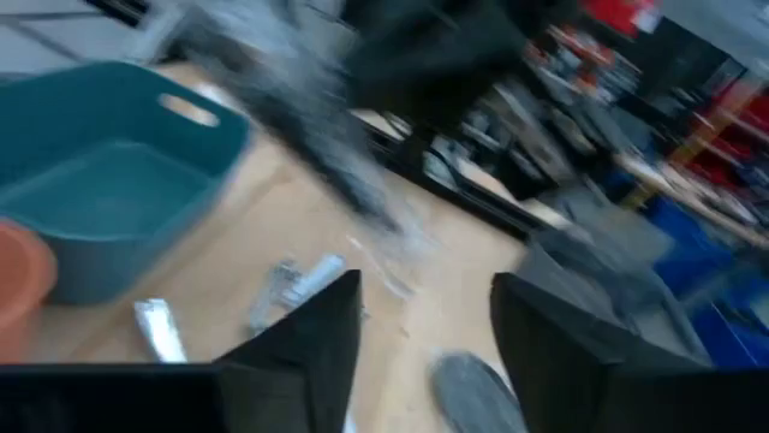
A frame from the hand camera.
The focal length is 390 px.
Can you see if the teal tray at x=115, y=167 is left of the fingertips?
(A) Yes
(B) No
A
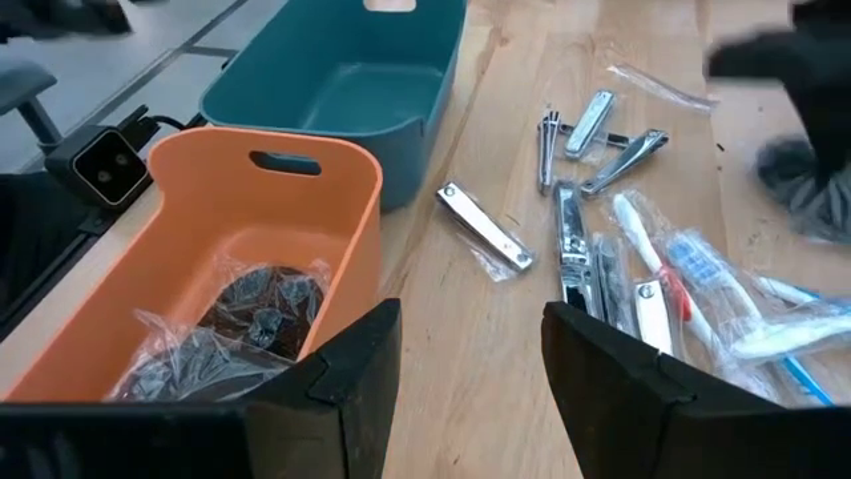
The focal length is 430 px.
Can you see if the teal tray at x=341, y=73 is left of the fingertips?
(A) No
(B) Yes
B
